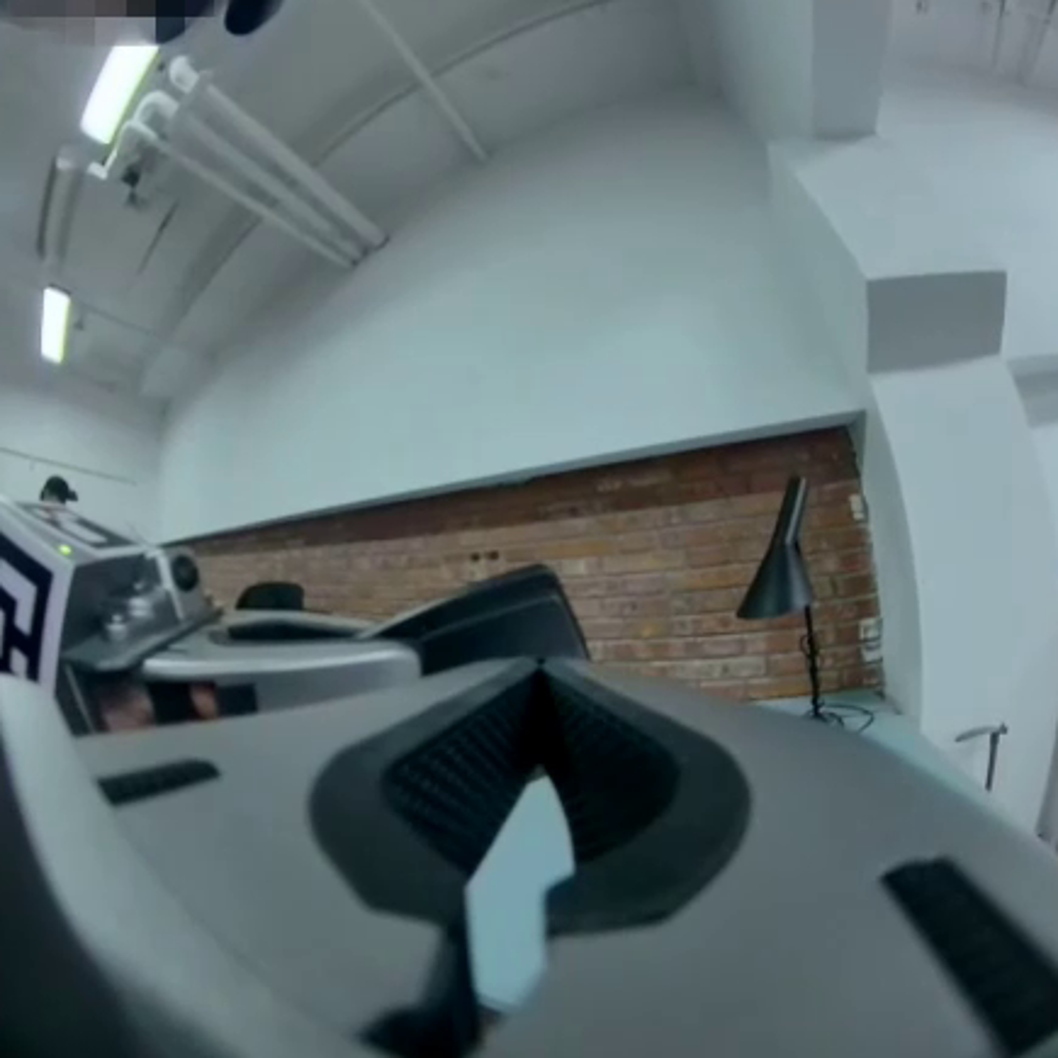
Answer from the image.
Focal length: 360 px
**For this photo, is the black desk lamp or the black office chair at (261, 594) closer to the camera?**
The black desk lamp.

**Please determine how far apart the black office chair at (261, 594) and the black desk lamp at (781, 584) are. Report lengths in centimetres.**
153.3 cm.

